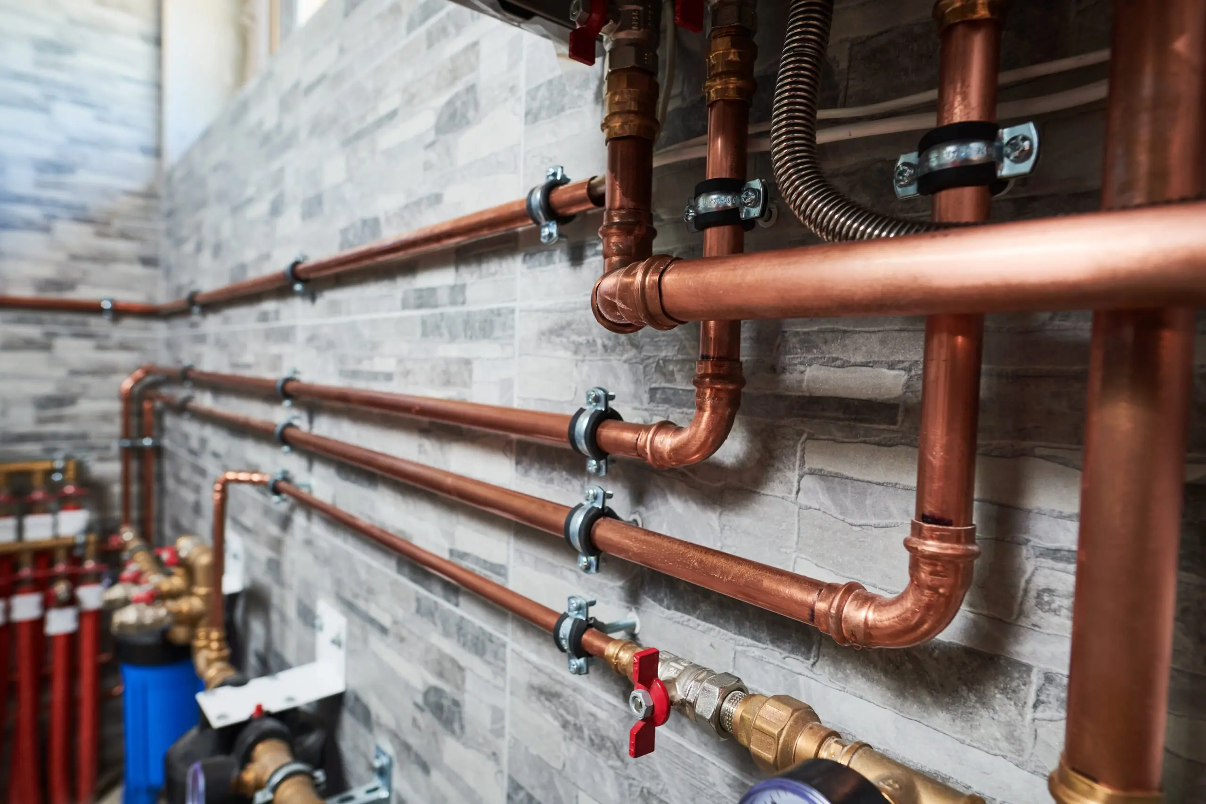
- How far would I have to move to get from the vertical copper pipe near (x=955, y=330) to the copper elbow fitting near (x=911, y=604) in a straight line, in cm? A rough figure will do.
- I get 12 cm.
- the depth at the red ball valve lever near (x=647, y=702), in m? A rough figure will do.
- Depth: 0.47 m.
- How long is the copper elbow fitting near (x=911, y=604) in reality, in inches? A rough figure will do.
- My estimate is 3 in.
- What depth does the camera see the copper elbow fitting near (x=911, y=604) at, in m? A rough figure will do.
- The camera is 0.35 m from the copper elbow fitting near (x=911, y=604).
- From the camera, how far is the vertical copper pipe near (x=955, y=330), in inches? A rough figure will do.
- It's roughly 13 in from the lens.
